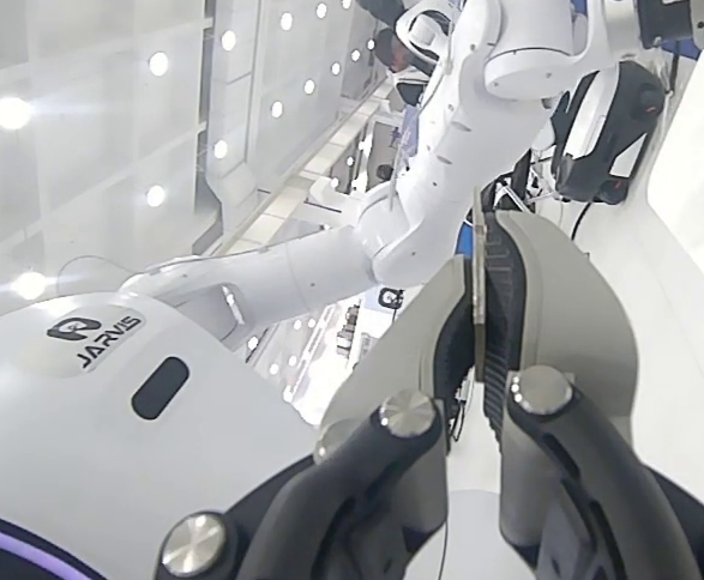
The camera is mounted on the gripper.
The surface at (614, 376) or the surface at (47, 533): which one is nearer the camera? Tell me briefly.

The surface at (614, 376), by the look of it.

Now determine: the surface at (329, 92) or the surface at (217, 539), which is farther from the camera? Tell me briefly.

The surface at (329, 92) is more distant.

How far does the surface at (47, 533) sit from the surface at (221, 207), in cm? Tell me briefly.

~611.2 cm

